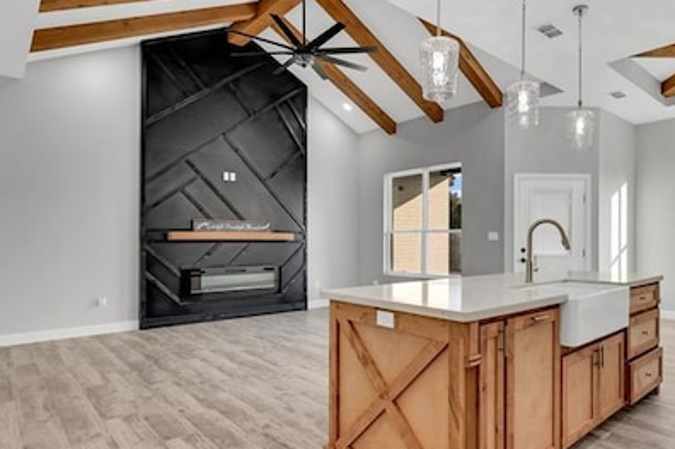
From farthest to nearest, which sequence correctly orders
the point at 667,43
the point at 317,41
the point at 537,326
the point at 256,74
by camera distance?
the point at 256,74
the point at 317,41
the point at 667,43
the point at 537,326

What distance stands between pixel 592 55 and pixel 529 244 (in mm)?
2659

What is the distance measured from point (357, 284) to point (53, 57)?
5.38 meters

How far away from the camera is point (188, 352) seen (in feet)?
16.8

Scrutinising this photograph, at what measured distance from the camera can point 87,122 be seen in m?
6.21

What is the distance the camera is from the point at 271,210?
7.51 metres

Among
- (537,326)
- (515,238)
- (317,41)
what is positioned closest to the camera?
(537,326)

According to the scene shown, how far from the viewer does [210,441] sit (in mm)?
2881

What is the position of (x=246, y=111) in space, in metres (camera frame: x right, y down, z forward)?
(-1.27, -1.64, 7.32)

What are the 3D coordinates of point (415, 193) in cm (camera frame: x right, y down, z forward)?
(135, -51, 795)

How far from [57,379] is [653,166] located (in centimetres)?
746

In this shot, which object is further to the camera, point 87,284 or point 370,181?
point 370,181

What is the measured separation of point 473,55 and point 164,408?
504cm

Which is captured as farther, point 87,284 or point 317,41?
point 87,284

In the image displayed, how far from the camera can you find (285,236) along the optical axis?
24.7 ft

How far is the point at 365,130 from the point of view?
865 cm

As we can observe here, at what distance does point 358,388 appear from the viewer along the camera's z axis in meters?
2.31

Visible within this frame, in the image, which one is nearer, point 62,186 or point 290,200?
point 62,186

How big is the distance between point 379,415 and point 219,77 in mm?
5996

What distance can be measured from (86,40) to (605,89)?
582 cm

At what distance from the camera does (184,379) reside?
164 inches

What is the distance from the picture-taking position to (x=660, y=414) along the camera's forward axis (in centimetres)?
287

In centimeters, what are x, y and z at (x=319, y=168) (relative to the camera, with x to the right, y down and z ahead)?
(-24, -94, 823)
